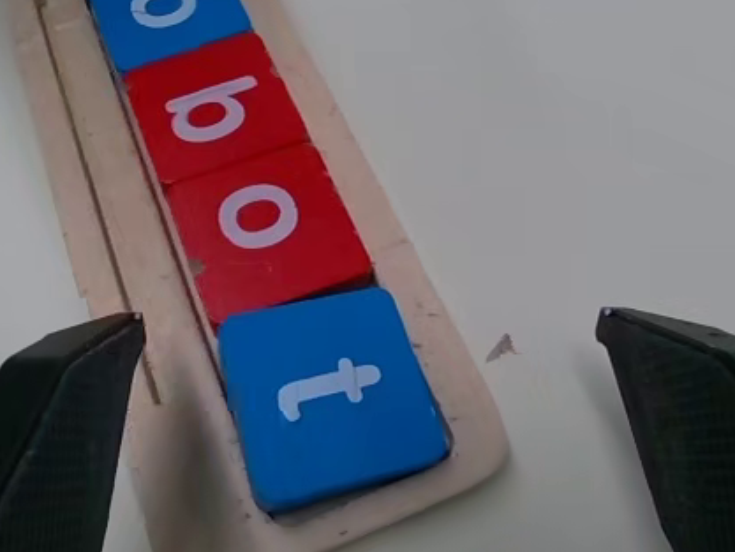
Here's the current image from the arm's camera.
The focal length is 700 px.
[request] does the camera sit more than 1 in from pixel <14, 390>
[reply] Yes
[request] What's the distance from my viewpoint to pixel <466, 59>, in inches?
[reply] 6.5
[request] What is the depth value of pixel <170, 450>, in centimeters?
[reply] 11.9
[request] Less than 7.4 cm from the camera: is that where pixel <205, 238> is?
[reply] No
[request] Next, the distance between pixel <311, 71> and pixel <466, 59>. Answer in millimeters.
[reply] 37
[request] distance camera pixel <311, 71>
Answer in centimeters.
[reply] 15.7
